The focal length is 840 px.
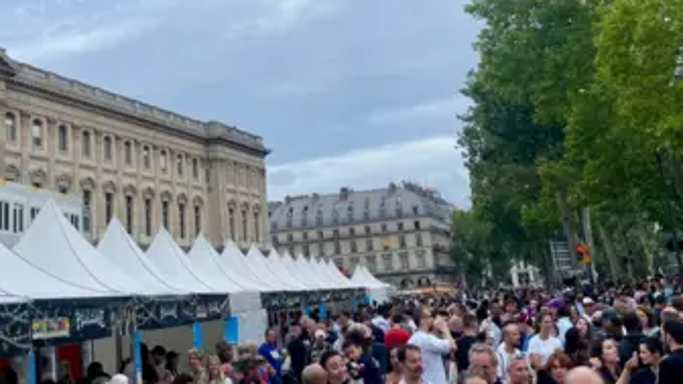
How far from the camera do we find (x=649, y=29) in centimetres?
2466

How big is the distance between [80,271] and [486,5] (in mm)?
28500

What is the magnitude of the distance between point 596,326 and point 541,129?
31.8 m

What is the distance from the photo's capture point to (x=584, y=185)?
34.5 metres

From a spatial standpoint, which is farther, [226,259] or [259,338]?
[226,259]

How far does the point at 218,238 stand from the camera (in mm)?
69336

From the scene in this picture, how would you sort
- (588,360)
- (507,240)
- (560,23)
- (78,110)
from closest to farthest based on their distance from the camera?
(588,360)
(560,23)
(78,110)
(507,240)

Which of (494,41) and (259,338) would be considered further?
(494,41)

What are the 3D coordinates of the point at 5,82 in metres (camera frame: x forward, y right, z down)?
(47.82, -19.72, -6.40)

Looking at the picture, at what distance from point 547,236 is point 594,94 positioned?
3215cm

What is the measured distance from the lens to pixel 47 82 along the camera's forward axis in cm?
5200

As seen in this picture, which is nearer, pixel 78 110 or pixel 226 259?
pixel 226 259

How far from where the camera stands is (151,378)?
1360cm

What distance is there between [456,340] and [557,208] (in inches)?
1338

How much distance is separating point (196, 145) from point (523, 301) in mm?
44808

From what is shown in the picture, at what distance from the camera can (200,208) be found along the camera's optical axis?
69.4 m

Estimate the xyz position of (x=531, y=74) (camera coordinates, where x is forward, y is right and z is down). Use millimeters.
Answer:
(36250, 8062, -5050)

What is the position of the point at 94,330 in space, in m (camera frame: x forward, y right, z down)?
(11.77, -3.46, 1.93)

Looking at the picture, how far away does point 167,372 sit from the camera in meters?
14.8

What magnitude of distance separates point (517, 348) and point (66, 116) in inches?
1834

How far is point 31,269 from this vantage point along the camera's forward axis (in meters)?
12.0

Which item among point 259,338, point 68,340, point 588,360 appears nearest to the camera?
point 588,360

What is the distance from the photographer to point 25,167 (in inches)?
1937
